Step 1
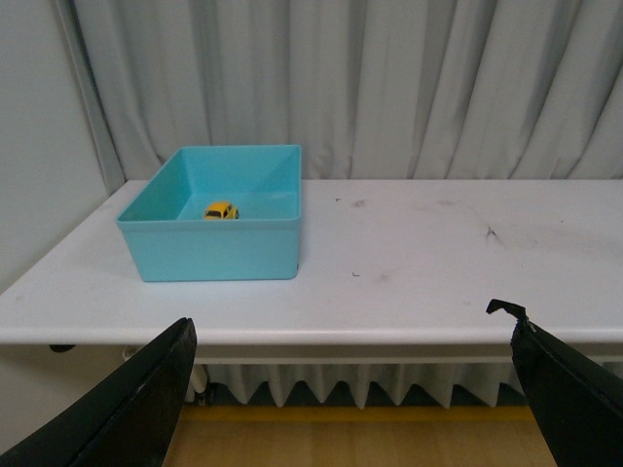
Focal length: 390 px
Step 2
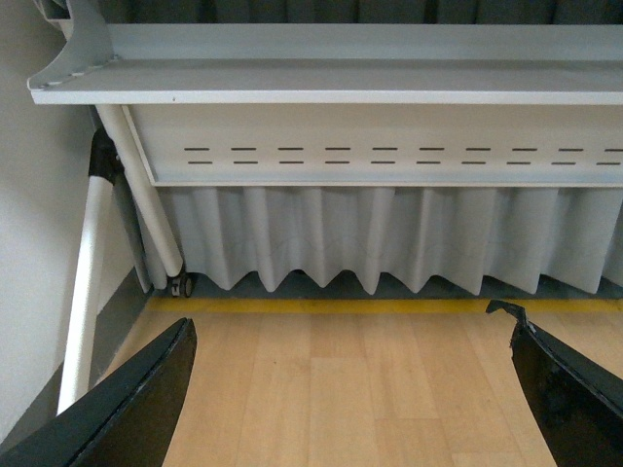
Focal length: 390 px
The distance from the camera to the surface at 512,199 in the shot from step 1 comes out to 77.2 cm.
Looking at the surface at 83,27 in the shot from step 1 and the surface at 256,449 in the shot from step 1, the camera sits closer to the surface at 83,27 in the shot from step 1.
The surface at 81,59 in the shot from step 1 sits 66.7 cm from the camera.
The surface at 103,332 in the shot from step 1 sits 45.4 cm from the camera.
